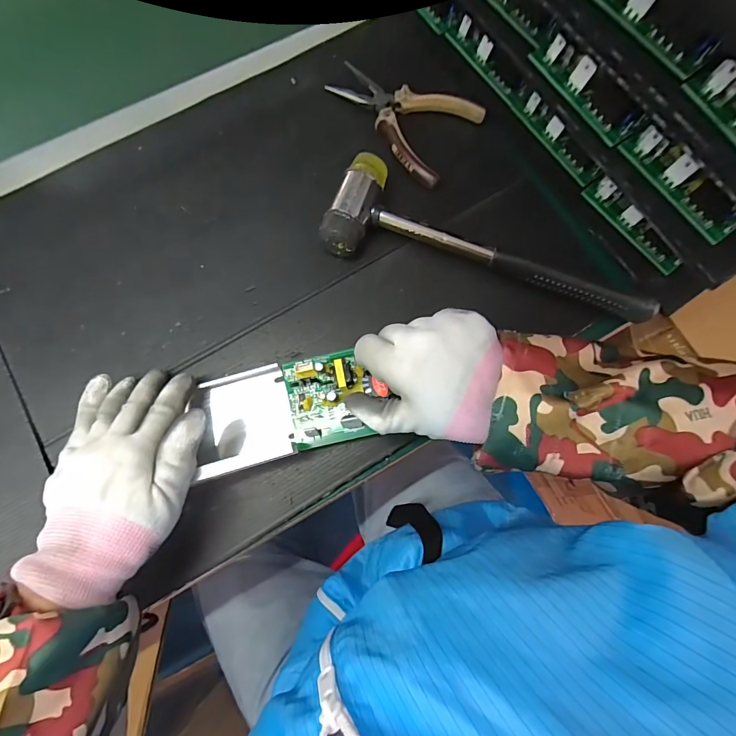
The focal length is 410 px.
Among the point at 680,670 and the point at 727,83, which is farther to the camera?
the point at 727,83

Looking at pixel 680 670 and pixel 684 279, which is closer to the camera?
pixel 680 670

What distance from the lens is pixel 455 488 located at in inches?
20.22

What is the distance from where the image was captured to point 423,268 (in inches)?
14.86

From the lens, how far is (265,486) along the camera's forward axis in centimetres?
33.4

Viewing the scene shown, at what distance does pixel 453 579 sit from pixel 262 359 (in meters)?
0.229

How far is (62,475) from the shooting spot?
26.3cm

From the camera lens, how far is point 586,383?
0.252 m

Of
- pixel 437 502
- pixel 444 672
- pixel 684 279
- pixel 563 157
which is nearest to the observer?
pixel 444 672

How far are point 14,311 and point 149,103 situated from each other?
24.3cm

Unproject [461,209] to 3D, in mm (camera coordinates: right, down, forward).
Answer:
(88, -151, 387)

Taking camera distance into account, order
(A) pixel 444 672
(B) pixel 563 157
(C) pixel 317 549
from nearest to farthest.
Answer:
(A) pixel 444 672 < (B) pixel 563 157 < (C) pixel 317 549

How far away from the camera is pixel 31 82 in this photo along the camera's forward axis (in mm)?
552

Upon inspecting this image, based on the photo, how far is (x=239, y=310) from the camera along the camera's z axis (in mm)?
367

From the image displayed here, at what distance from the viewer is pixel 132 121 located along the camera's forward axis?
1.341 feet

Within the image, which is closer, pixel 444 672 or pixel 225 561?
pixel 444 672

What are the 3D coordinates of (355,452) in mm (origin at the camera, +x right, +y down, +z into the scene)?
(-11, 71, 342)

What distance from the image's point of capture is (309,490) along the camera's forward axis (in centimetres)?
33.3

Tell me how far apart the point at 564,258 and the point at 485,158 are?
123 mm

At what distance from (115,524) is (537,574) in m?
0.243

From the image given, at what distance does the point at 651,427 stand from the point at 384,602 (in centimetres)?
18.6

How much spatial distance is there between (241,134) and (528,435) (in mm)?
385

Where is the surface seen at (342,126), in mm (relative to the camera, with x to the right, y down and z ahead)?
(-25, -237, 399)
